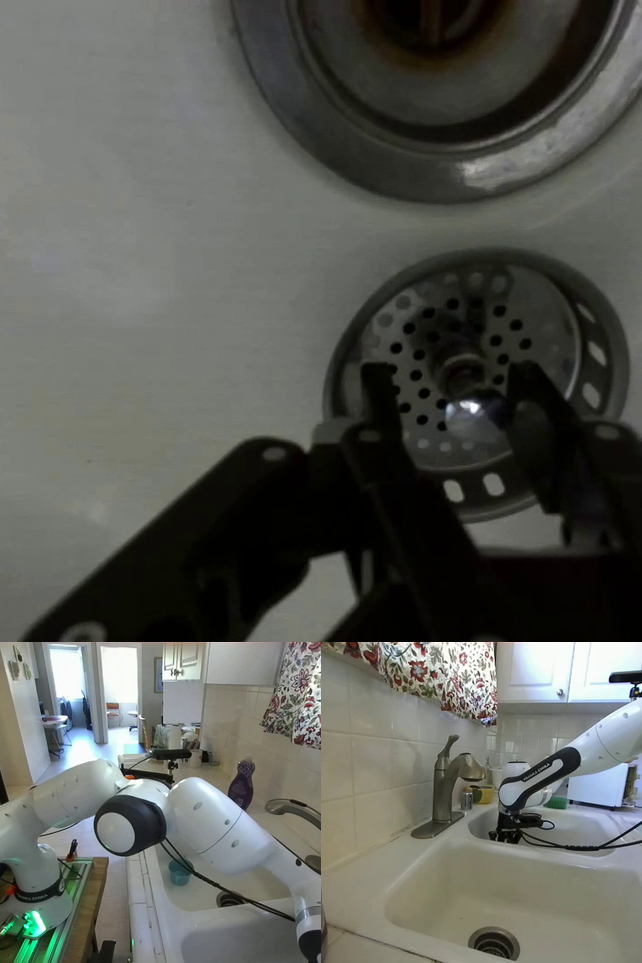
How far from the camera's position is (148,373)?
20.9 centimetres

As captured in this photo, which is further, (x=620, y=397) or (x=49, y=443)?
(x=49, y=443)

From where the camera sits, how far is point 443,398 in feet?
0.65

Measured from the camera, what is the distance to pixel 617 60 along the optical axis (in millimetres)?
169

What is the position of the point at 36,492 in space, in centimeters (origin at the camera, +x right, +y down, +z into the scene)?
(-9.7, 5.9, 22.5)

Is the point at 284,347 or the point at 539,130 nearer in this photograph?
the point at 539,130

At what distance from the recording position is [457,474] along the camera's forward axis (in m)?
0.20

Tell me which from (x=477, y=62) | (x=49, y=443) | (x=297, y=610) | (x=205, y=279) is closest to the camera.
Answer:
(x=477, y=62)

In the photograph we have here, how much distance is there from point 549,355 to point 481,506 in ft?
0.16

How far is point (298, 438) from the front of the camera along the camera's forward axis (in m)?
0.22

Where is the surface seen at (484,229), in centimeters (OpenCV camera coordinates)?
(4.7, -2.7, 18.9)

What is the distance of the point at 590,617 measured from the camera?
8.3cm

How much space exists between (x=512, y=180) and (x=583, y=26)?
1.65 inches

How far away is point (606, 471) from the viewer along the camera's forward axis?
0.11 meters

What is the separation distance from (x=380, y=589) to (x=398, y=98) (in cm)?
13.2

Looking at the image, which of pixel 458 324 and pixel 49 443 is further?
pixel 49 443

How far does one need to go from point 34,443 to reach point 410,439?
12.4 centimetres

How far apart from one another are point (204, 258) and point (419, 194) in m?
0.07

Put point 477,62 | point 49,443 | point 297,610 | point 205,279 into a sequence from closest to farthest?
point 477,62
point 205,279
point 49,443
point 297,610

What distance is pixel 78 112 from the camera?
174 mm

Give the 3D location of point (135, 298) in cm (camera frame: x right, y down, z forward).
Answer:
(-5.5, -0.7, 19.7)

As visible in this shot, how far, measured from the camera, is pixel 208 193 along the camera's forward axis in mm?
184

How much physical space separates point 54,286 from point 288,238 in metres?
0.07
